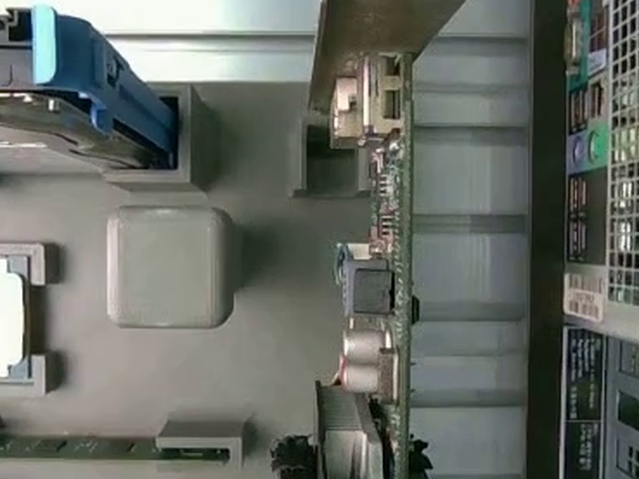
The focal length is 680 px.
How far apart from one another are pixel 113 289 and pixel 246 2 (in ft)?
0.617

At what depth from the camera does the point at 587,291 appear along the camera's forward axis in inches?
10.56

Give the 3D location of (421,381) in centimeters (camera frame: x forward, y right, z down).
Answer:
(30.8, 4.6, 6.5)

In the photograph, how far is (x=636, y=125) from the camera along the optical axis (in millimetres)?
233

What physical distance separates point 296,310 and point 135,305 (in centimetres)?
14.7

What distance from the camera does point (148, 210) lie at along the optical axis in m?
0.161

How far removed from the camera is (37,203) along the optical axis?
0.297 metres

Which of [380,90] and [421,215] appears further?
[421,215]

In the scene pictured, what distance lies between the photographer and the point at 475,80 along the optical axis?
307 mm

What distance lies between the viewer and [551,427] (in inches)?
11.50

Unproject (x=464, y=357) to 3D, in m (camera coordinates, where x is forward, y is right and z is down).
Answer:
(0.308, 0.066, 0.053)

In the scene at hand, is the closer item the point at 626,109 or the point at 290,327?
the point at 626,109

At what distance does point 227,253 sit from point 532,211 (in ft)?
0.560

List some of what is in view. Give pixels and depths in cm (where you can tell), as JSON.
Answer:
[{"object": "blue clip", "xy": [104, 76], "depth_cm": 16.6}, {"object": "grey holder", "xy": [262, 362], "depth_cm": 30.1}, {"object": "gpu", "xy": [387, 241]}]

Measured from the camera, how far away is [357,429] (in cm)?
13.1

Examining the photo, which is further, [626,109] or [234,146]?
[234,146]

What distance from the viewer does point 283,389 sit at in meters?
0.301
